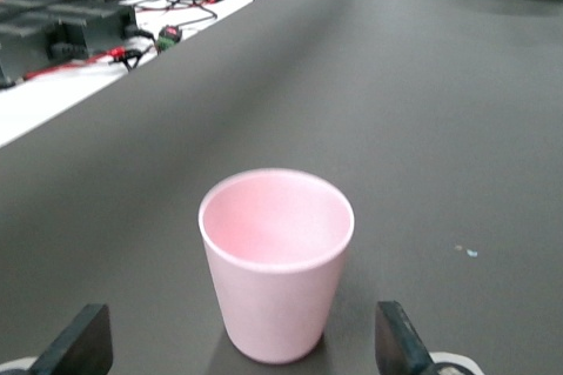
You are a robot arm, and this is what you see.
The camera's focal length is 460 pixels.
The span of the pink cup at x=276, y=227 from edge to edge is 6 cm.
